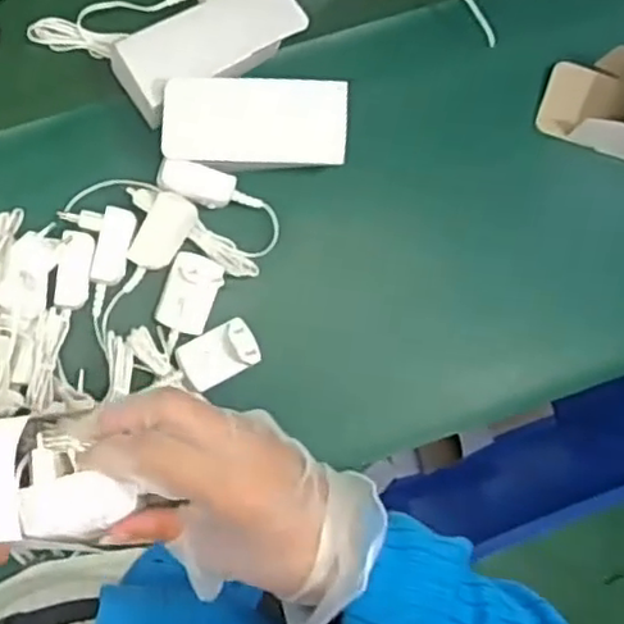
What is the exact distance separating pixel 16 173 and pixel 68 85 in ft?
0.303

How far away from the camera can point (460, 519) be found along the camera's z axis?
1.371 meters

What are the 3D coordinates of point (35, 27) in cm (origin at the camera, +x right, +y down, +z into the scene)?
(-22.4, -23.2, 60.7)

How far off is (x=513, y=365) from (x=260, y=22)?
407mm

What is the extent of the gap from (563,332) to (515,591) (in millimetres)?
408

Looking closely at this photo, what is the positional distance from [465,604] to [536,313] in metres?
0.447

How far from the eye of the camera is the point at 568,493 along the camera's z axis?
4.614 ft

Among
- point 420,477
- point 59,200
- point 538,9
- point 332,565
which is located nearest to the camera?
point 332,565

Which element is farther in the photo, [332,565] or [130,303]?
[130,303]

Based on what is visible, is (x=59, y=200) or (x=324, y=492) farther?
(x=59, y=200)

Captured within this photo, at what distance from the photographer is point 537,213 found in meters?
0.761

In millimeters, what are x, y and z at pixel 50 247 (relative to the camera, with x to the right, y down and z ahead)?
(-197, -48, 573)

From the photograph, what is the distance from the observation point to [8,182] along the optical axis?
0.602m

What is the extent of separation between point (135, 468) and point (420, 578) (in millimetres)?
135

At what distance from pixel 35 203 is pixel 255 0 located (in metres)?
0.240

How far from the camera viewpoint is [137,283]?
2.024 ft

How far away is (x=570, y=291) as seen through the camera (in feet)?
2.537

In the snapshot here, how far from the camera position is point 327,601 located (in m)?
0.369

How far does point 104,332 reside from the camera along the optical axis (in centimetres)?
60.8

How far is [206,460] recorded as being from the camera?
1.169 feet

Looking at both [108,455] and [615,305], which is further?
[615,305]

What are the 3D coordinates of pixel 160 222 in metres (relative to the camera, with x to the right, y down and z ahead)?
(-0.117, -0.069, 0.598)

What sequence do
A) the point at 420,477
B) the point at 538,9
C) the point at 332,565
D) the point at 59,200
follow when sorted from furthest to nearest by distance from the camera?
the point at 420,477, the point at 538,9, the point at 59,200, the point at 332,565
